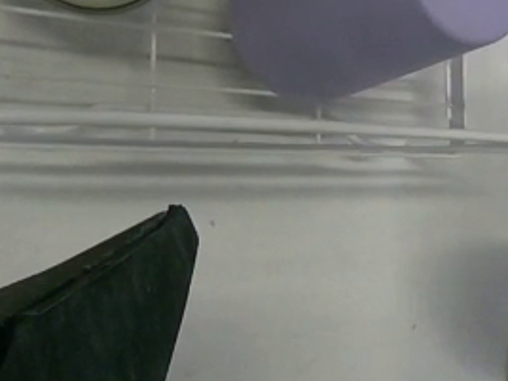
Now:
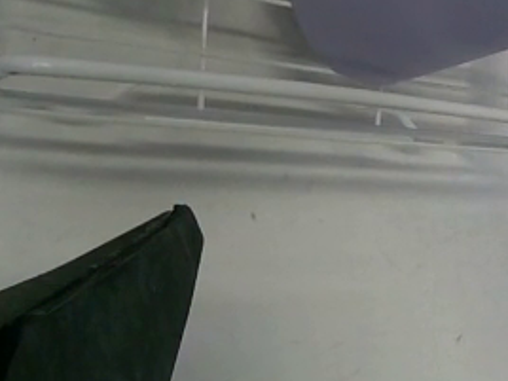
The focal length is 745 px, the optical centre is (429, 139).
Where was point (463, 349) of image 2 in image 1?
[418, 337]
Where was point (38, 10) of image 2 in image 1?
[9, 52]
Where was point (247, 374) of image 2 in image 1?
[212, 364]
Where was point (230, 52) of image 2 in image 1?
[185, 78]
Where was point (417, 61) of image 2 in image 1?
[340, 84]
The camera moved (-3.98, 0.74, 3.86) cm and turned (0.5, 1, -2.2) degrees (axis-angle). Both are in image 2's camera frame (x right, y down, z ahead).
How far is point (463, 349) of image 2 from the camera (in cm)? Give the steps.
Same point in image 1: (418, 337)
Lens distortion: small
With the camera's turn undone = (418, 337) rotated by (-0.5, -1, 2.2) degrees = (397, 343)
Parallax in x = 397 − 463 = -66 px
Pixels from centre = 397 − 429 = -32 px
Depth = (focal length × move right − pixels from centre × move ahead) / parallax = (745 × (-3.98) − (-32) × 3.86) / (-66) = (-2965.1 − (-123.52)) / (-66) = -2841.58 / (-66) = 43.1 cm
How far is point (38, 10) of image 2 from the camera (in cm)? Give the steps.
Same point in image 1: (9, 52)
Lens distortion: too large to triangulate
Estimated depth ≈ 29.2 cm
